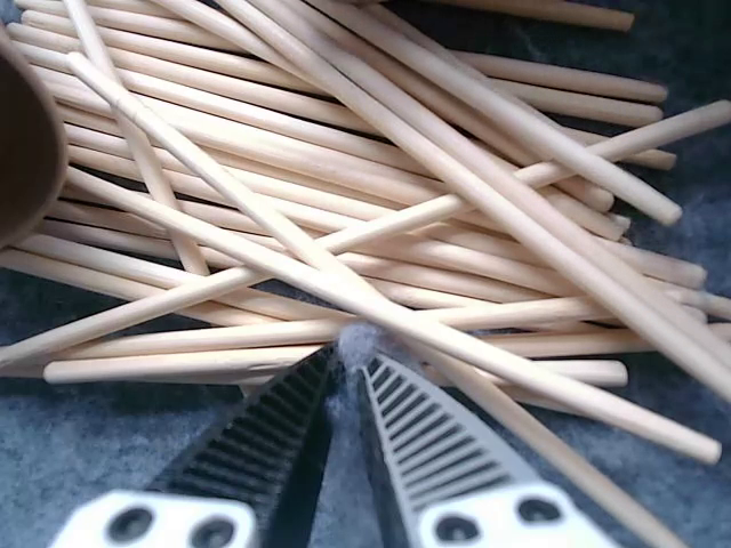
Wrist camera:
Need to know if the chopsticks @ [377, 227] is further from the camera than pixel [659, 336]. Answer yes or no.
Yes

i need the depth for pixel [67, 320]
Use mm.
Approx. 151 mm

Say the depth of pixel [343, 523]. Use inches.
Approx. 5.2 in

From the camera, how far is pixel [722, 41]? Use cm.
Approx. 13.3 cm

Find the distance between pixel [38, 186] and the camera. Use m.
Approx. 0.131 m

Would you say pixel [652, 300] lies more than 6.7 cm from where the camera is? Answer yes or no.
Yes

